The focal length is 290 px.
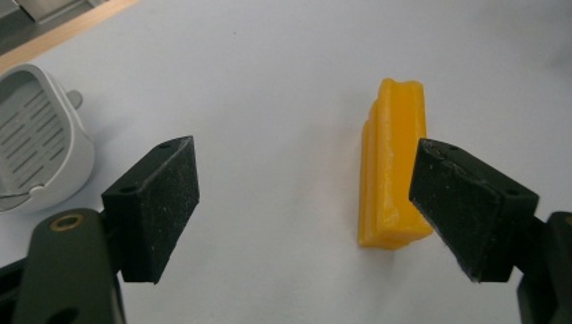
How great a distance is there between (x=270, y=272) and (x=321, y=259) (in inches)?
1.54

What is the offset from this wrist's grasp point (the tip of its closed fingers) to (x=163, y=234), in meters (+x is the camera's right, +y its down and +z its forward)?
(-0.039, 0.025, -0.026)

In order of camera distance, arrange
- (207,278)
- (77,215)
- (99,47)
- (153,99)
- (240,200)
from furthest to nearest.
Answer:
(99,47) > (153,99) > (240,200) > (207,278) > (77,215)

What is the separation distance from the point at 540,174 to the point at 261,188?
233 mm

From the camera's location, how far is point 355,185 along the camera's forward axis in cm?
24.3

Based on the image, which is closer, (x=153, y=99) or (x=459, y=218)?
(x=459, y=218)

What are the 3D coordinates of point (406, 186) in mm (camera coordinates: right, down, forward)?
(71, 15, 172)

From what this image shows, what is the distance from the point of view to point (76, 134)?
0.698 feet

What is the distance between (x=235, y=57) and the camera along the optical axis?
0.309 m

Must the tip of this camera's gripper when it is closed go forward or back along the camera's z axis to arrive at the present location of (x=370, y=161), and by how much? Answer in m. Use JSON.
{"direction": "forward", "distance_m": 0.108}

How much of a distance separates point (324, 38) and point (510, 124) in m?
0.197

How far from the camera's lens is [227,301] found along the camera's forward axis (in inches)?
8.18

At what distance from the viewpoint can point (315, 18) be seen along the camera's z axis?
32.8cm

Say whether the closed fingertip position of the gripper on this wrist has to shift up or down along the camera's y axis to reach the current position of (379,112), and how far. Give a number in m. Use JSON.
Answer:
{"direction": "up", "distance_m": 0.030}

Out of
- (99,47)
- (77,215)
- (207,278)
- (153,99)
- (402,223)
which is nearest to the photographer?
(77,215)

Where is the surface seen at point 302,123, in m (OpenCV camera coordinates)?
(0.015, -0.036, 0.271)

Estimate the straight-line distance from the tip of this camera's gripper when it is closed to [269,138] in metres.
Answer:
0.160

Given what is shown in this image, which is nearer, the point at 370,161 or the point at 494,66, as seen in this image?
the point at 370,161

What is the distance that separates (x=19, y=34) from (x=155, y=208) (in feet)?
6.918

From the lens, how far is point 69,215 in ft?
0.233

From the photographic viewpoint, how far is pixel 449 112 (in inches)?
10.64

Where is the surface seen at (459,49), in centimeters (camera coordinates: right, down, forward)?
(17.9, -11.7, 30.1)

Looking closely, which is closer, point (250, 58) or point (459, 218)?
point (459, 218)

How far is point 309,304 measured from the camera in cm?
20.6

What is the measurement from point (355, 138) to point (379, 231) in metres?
0.110

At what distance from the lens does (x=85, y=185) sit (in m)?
0.253

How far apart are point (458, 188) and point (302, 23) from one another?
294mm
